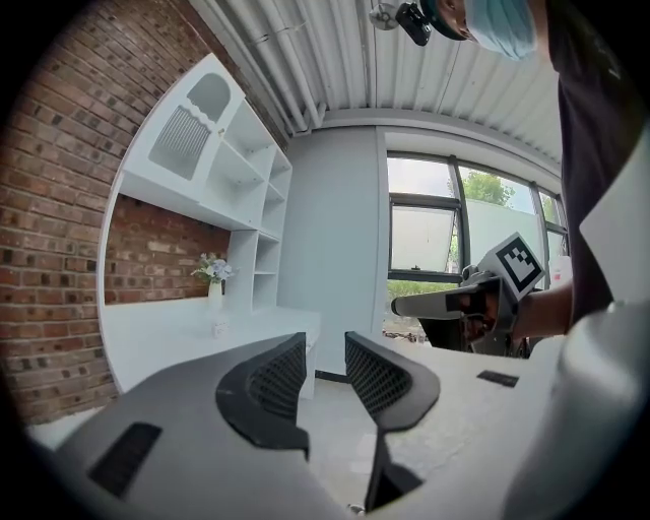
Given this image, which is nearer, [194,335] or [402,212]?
[194,335]

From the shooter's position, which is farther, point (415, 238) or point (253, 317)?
point (415, 238)

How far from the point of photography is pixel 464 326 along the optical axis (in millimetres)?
139

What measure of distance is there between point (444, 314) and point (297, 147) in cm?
210.9

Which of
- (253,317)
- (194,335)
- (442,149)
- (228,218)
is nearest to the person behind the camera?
(194,335)

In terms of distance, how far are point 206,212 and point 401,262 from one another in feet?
5.905

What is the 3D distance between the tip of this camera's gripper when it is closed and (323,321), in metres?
1.338

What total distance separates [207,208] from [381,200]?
1349 mm

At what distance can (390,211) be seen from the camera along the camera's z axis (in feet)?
5.314

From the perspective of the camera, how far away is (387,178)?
53.70 inches

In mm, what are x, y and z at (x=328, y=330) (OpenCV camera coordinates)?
(11, 651, 1329)

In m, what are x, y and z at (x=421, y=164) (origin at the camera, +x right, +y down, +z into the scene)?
(1.227, -1.244, 1.622)

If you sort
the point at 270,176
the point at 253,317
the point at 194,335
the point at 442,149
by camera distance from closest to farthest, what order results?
1. the point at 194,335
2. the point at 253,317
3. the point at 270,176
4. the point at 442,149

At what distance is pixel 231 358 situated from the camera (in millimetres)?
69

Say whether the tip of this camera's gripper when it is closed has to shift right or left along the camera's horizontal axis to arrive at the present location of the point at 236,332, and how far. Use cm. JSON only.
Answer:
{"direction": "left", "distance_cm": 40.5}

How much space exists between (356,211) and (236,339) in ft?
4.353

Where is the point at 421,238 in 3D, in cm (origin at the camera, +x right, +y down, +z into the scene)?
(111.8, -25.4, 164.3)

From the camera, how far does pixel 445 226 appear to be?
1588mm

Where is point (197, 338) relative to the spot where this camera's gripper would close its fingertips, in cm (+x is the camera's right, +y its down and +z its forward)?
(-50.0, 24.8, 33.2)

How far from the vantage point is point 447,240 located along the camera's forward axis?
5.172 feet

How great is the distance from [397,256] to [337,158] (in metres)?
1.283

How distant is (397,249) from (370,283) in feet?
2.214

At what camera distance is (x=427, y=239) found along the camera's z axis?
1.630m

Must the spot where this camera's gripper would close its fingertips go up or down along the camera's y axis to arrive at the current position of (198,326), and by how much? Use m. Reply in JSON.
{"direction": "down", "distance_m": 0.247}

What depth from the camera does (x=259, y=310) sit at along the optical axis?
0.919 m

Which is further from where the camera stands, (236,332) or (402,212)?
(402,212)

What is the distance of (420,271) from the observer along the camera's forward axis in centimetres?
159.2
